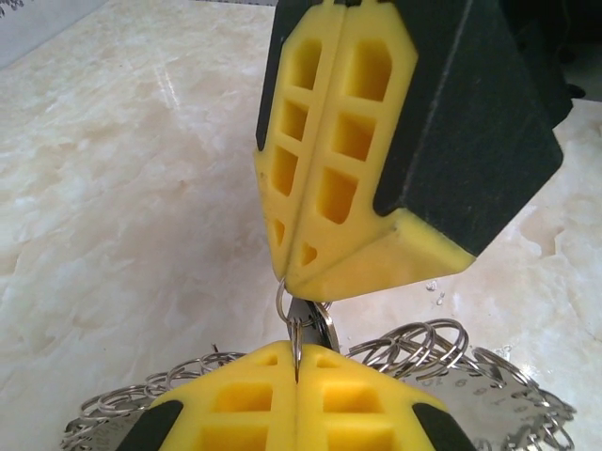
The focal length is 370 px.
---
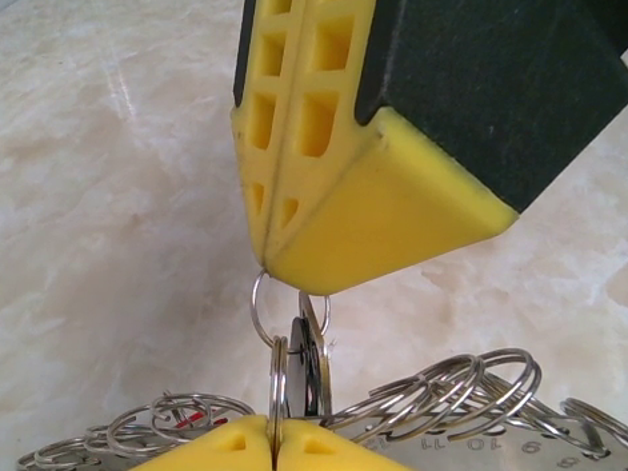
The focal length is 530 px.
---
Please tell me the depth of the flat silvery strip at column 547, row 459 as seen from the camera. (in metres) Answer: 0.127 meters
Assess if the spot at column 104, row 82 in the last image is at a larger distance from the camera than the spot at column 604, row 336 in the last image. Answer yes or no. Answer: yes
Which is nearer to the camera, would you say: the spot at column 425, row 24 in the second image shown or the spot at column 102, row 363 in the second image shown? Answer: the spot at column 425, row 24 in the second image shown
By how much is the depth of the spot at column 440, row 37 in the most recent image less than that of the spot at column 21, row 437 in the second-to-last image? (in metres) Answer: 0.133 meters
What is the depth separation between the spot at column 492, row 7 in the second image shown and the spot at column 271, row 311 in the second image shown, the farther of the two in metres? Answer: 0.202 meters
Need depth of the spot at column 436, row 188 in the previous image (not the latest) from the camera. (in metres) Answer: 0.061 meters
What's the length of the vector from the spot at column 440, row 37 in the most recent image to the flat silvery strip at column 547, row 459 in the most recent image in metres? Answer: 0.104 meters
